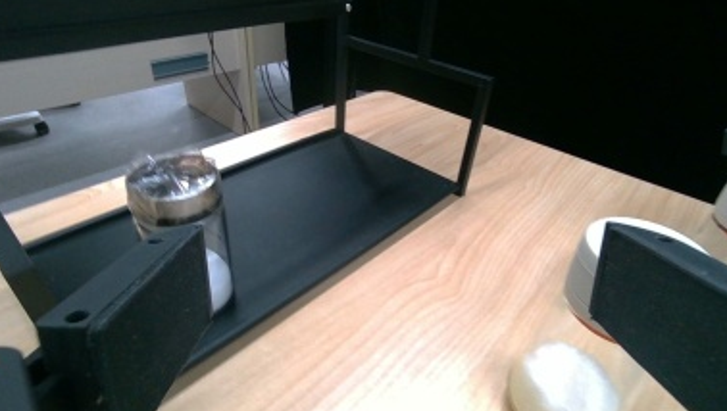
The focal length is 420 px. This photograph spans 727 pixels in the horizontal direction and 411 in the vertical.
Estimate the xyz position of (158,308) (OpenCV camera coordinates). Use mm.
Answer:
(-36, 18, 72)

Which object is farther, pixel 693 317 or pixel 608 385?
pixel 608 385

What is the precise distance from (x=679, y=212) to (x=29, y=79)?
1.615 metres

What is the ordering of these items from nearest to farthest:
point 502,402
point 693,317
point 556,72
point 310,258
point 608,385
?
point 693,317
point 608,385
point 502,402
point 310,258
point 556,72

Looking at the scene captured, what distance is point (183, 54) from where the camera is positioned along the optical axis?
1610mm

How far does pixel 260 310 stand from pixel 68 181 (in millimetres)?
1716

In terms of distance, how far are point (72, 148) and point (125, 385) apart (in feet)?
7.304

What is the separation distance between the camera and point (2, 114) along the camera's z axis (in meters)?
1.224

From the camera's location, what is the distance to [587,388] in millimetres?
238

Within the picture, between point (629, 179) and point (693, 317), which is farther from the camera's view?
point (629, 179)

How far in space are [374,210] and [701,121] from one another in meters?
0.551

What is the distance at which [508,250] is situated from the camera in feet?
1.335

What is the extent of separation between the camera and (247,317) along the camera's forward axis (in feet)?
0.988

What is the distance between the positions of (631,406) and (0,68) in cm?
161.4

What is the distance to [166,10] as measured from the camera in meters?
0.327

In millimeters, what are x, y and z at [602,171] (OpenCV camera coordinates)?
(313, -44, 552)

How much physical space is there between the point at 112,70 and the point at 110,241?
1.345 metres

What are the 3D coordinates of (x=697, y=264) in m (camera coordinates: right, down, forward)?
(0.059, 0.010, 0.075)

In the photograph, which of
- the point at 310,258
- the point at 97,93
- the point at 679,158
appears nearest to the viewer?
the point at 310,258

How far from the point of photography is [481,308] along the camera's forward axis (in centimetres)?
34.3

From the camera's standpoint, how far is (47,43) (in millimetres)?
281

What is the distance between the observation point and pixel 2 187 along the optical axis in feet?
5.082

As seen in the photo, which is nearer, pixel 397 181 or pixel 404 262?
pixel 404 262
